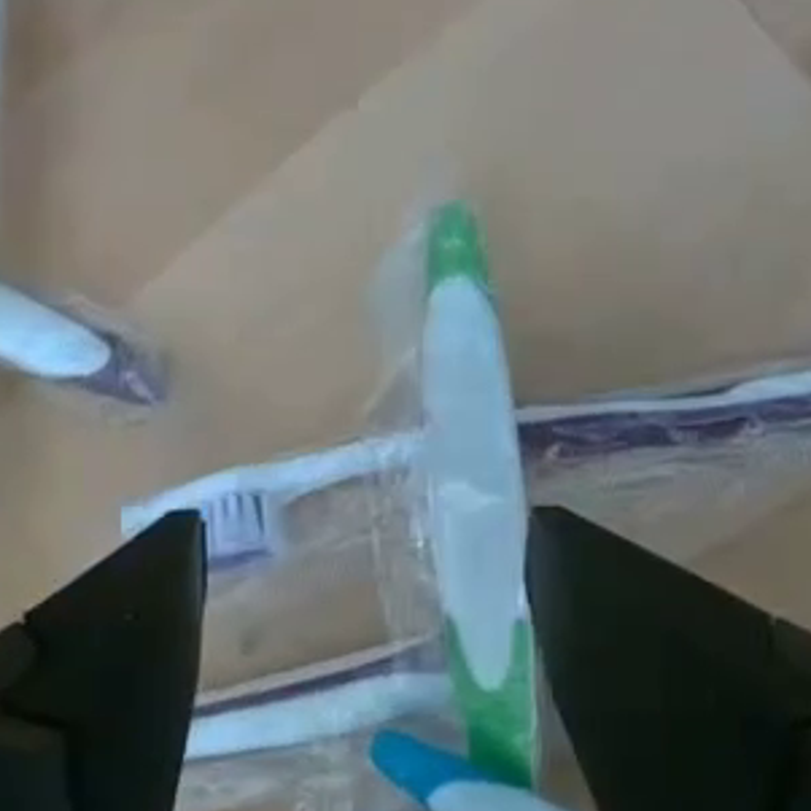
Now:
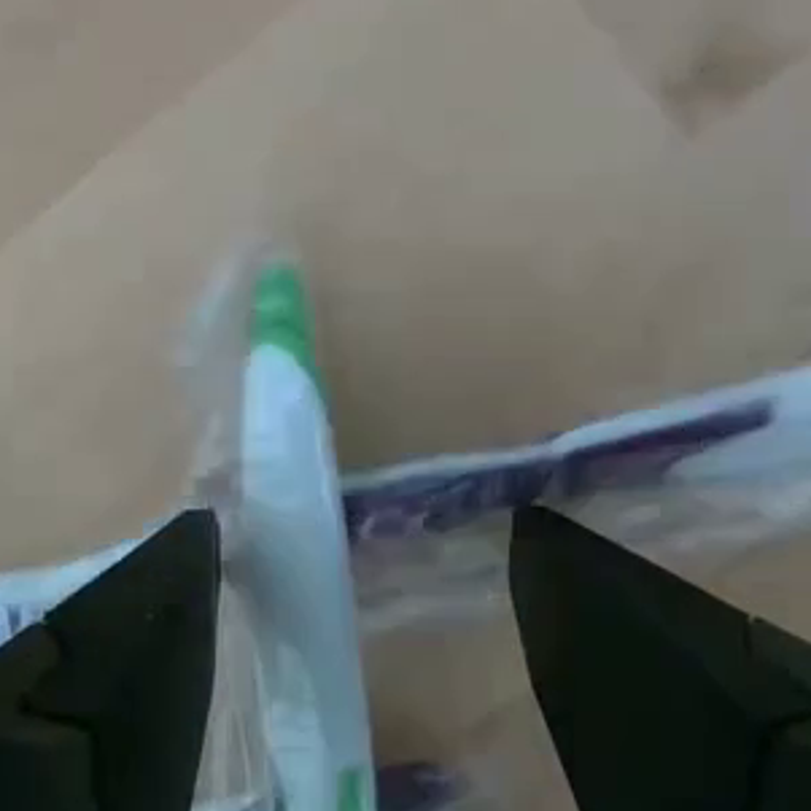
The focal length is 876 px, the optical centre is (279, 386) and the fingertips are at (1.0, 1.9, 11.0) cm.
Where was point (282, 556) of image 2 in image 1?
[463, 454]
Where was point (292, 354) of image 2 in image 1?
[472, 284]
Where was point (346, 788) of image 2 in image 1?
[514, 644]
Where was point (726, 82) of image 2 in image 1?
out of view
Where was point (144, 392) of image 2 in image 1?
[346, 324]
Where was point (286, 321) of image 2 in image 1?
[464, 259]
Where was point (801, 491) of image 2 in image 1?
out of view
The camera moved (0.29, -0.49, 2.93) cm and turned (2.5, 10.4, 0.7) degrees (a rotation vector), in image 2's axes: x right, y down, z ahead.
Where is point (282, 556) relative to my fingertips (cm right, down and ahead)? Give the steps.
Match in image 1: (463, 454)
Lens distortion: small
Without the rotation = (463, 454) rotated by (-2.5, -10.4, -0.7) degrees = (303, 490)
Shift in y = 490 - 556 = -66 px
Pixels from centre = 490 - 386 = 104 px
Depth = (focal length · move down - pixels from centre · move ahead) / shift = (876 · (-0.49) - 104 · 2.93) / (-66) = (-429.24 - 304.72) / (-66) = -733.96 / (-66) = 11.1 cm
Right of the camera = (x - centre x) · depth / focal length = (282 - 279) · 11.1 / 876 = 0.0 cm
Down from the camera = (y - centre y) · depth / focal length = (556 - 386) · 11.1 / 876 = 2.2 cm
Offset = (right, down, depth) - fingertips = (0.0, 2.2, 11.1) - (1.0, 1.9, 11.0) = (-1.0, 0.3, 0.1) cm
Would the fingertips close on that exact spot? yes
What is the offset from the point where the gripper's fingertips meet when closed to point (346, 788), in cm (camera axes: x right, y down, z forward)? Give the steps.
Match in image 1: (514, 644)
Lens distortion: small
Without the rotation = (514, 644) rotated by (-2.5, -10.4, -0.7) degrees = (355, 675)
Shift in y = 675 - 788 = -113 px
Pixels from centre = 675 - 386 = 289 px
Depth = (focal length · move down - pixels from centre · move ahead) / shift = (876 · (-0.49) - 289 · 2.93) / (-113) = (-429.24 - 846.77) / (-113) = -1276.01 / (-113) = 11.3 cm
Right of the camera = (x - centre x) · depth / focal length = (346 - 279) · 11.3 / 876 = 0.9 cm
Down from the camera = (y - centre y) · depth / focal length = (788 - 386) · 11.3 / 876 = 5.2 cm
Offset = (right, down, depth) - fingertips = (0.9, 5.2, 11.3) - (1.0, 1.9, 11.0) = (-0.1, 3.3, 0.3) cm
Would the fingertips close on that exact spot? no
